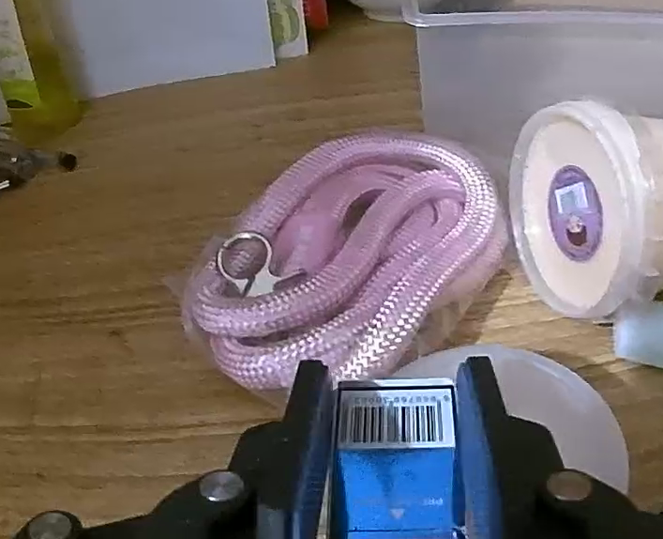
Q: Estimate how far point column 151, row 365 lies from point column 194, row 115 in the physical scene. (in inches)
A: 6.4 in
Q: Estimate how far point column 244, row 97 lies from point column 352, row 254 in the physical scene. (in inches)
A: 6.6 in
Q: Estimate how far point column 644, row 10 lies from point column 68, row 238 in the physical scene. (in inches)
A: 14.2 in
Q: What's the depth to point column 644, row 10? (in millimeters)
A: 307 mm
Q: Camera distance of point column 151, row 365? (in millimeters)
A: 184 mm
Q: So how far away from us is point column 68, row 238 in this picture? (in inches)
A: 9.3 in
